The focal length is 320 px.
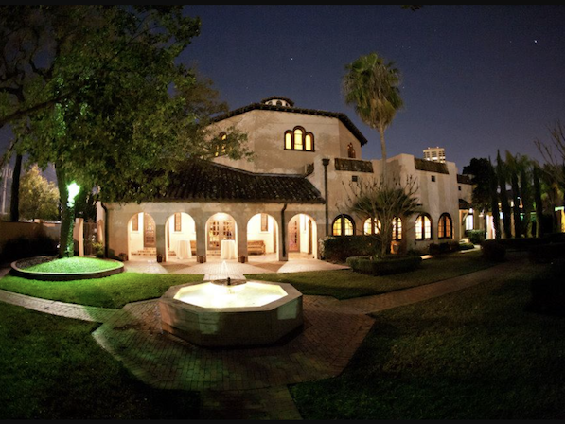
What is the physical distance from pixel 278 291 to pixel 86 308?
5.21m

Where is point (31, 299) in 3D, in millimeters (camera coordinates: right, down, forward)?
(-7166, 2507, 9369)

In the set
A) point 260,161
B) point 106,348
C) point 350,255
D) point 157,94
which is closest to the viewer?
point 106,348

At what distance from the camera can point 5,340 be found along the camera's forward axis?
19.0ft

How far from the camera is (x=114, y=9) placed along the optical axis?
719 centimetres

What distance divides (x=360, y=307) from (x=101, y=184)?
760 centimetres

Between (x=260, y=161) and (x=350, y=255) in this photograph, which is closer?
(x=350, y=255)

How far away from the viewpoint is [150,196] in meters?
15.7

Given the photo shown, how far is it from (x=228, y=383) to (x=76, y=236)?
50.9 ft

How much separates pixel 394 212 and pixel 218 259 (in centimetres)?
1003

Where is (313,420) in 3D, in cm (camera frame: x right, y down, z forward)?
(39, 258, 391)

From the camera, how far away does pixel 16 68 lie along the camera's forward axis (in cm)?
981

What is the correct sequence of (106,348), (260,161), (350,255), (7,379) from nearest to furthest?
1. (7,379)
2. (106,348)
3. (350,255)
4. (260,161)

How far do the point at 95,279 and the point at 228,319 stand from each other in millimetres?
8881

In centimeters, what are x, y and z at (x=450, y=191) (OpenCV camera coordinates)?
(1178, -143, 2193)

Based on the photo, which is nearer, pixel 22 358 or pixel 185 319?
pixel 22 358

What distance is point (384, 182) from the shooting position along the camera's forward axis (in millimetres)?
19815

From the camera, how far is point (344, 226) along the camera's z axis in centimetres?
1946

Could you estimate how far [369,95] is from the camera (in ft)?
61.0

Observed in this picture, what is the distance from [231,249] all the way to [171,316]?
11.2 meters

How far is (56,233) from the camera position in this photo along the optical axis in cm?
2184

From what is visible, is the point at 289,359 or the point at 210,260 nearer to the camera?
the point at 289,359

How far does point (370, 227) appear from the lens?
2002 cm
